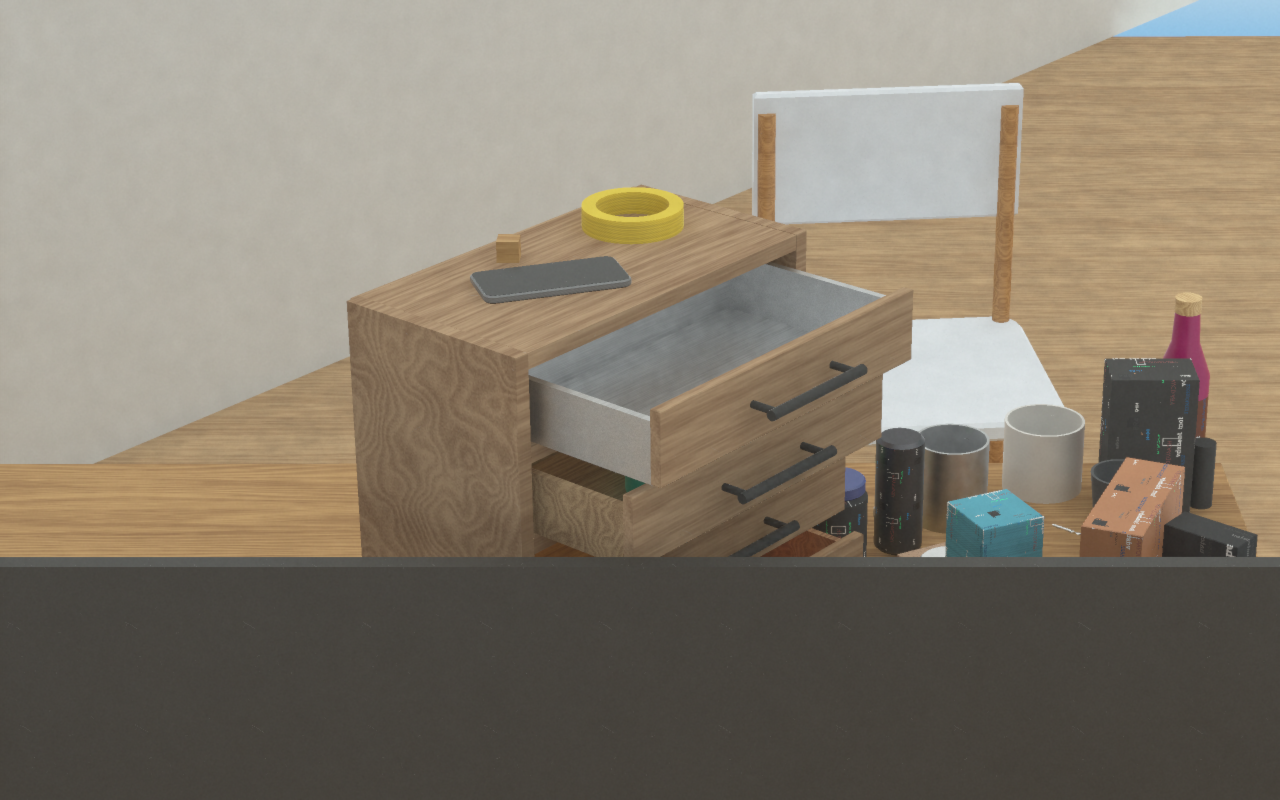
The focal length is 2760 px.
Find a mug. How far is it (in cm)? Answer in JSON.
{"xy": [952, 469], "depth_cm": 305.4}
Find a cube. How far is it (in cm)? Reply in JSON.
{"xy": [508, 248], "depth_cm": 275.3}
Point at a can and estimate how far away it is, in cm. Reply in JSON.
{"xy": [899, 491], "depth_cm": 300.3}
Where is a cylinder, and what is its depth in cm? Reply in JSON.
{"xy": [1203, 473], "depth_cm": 311.6}
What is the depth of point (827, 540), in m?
2.904
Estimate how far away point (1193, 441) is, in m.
3.073
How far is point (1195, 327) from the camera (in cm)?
310.7
